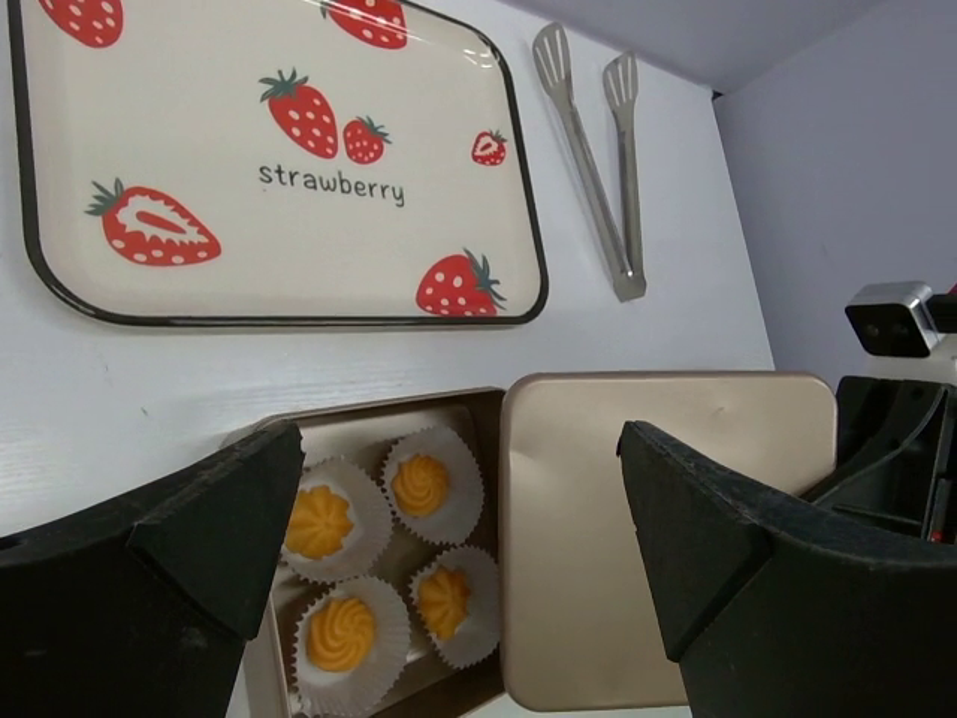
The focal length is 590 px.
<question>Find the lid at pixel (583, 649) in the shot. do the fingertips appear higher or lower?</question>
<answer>higher</answer>
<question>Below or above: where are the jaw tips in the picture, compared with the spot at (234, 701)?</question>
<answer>above</answer>
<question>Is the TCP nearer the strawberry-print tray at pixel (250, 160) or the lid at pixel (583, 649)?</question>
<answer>the lid</answer>
